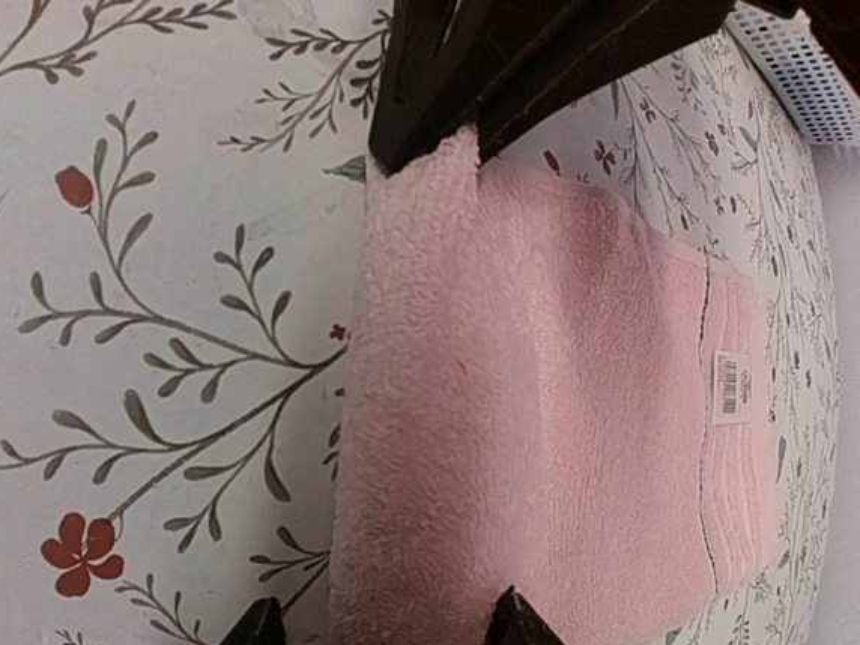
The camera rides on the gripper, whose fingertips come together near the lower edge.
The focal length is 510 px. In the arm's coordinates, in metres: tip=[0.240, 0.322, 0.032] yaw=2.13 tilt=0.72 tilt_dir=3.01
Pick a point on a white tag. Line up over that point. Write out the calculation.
White tag: at (731, 367)
Going straight down, the gripper lands at: (388, 620)
Gap right in the picture ≈ 0.198 m
Gap up in the picture ≈ 0.053 m
Picture right, in the arm's axes = (cos(yaw), sin(yaw)) = (cos(2.13), sin(2.13)) = (-0.531, 0.848)
Picture up, in the arm's axes = (-sin(yaw), cos(yaw)) = (-0.848, -0.531)
Move = gap right * picture right + gap up * picture up = 0.198 * (-0.531, 0.848) + 0.053 * (-0.848, -0.531) = (-0.150, 0.140) m
Goal = tip + move = (0.240, 0.322) + (-0.150, 0.140) = (0.090, 0.462) m
Length of the move = sqrt((-0.150)^2 + 0.140^2) = 0.205 m
Lined up to begin with (within 0.02 m)? 0.205 >= 0.02, so no
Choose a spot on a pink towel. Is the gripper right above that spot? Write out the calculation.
Pink towel: at (551, 308)
Going straight down, the gripper lands at: (388, 620)
Gap right in the picture ≈ 0.063 m
Gap up in the picture ≈ 0.069 m
Picture right, in the arm's axes = (cos(yaw), sin(yaw)) = (cos(2.13), sin(2.13)) = (-0.531, 0.848)
Picture up, in the arm's axes = (-sin(yaw), cos(yaw)) = (-0.848, -0.531)
Move = gap right * picture right + gap up * picture up = 0.063 * (-0.531, 0.848) + 0.069 * (-0.848, -0.531) = (-0.092, 0.017) m
Goal = tip + move = (0.240, 0.322) + (-0.092, 0.017) = (0.148, 0.339) m
Length of the move = sqrt((-0.092)^2 + 0.017^2) = 0.094 m
Lined up (within 0.02 m)? 0.094 >= 0.02, so no
